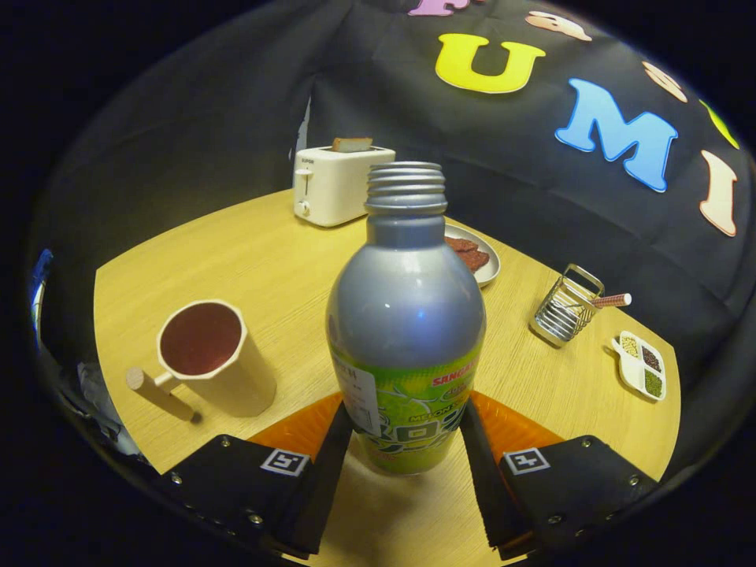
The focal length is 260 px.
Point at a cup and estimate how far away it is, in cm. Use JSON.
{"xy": [209, 353], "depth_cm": 20.5}
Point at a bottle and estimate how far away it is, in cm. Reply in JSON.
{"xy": [405, 308], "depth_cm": 7.8}
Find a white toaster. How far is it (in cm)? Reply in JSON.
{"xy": [331, 172], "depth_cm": 40.7}
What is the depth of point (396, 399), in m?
0.09
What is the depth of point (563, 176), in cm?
48.1
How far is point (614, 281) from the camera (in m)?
0.52
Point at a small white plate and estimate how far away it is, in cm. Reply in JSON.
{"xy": [485, 274], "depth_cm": 42.0}
